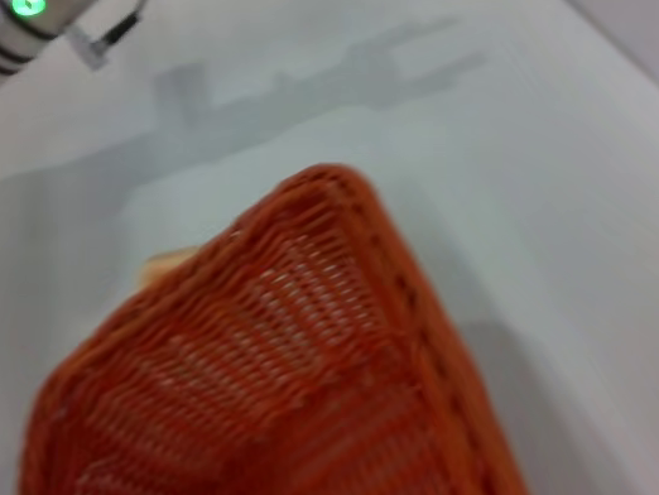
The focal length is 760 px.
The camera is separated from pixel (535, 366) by 40.0 centimeters.
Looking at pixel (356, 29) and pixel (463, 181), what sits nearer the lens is pixel (463, 181).
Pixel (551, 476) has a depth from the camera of 36.3 centimeters.
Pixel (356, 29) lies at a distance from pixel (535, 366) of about 35.3 centimeters.
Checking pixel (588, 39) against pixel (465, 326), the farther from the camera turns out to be pixel (588, 39).
